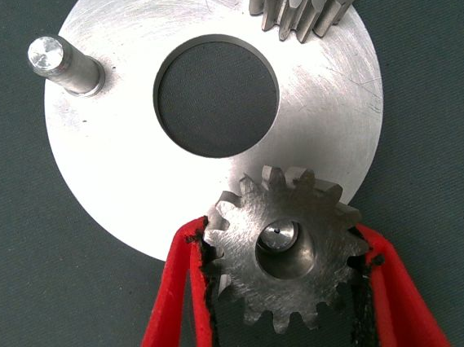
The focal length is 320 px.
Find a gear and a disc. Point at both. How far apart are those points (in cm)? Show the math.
Gear: at (284, 273), depth ≈ 7.7 cm
Disc: at (155, 6), depth ≈ 12.4 cm
Difference in the image plane ≈ 9.8 cm
Depth difference = 12.4 - 7.7 = 4.7 cm
Distance = √(difference in the image plane² + depth difference²) = √(9.8² + 4.7²) = 10.9 cm
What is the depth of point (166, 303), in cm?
6.7
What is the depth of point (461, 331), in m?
0.132
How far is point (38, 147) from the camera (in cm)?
12.6
